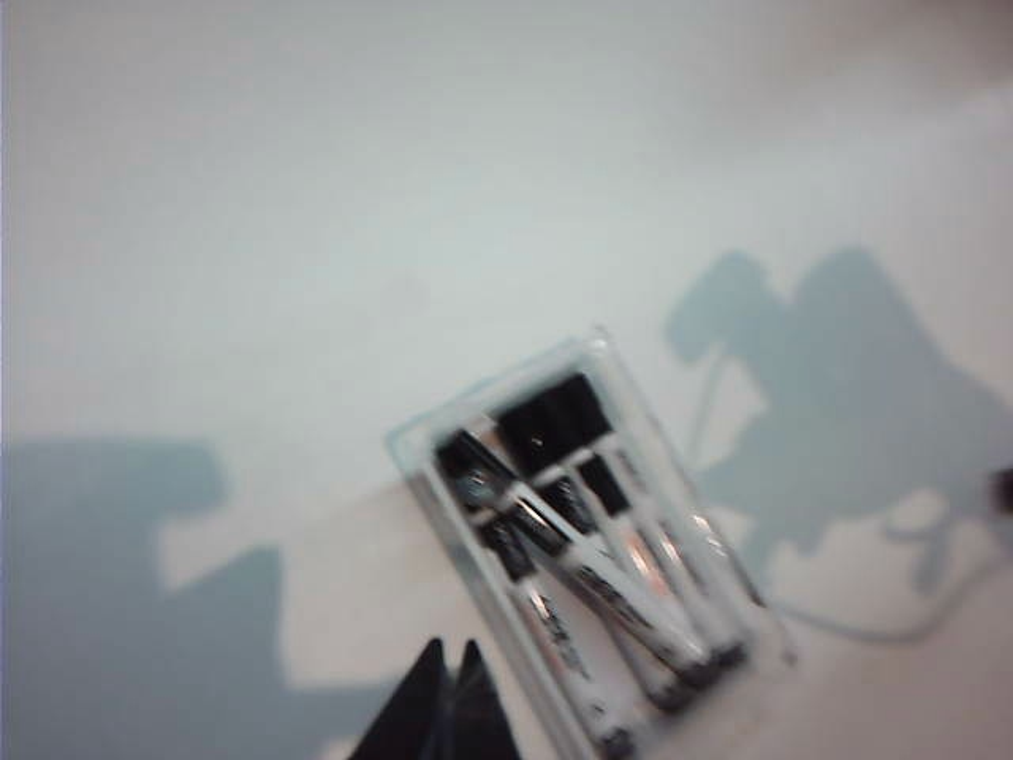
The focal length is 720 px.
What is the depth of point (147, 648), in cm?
25.6
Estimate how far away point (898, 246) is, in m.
0.432
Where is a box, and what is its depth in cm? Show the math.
Position in the image: (415, 448)
Edges: (495, 377), (679, 706)
Size in pixels = √((679 - 495)² + (706 - 377)²) = 377 px
Actual size ≈ 15.8 cm
Depth = focal length × actual size / size in pixels = 720 × 15.8 / 377 = 30.2 cm
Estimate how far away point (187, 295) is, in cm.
29.5
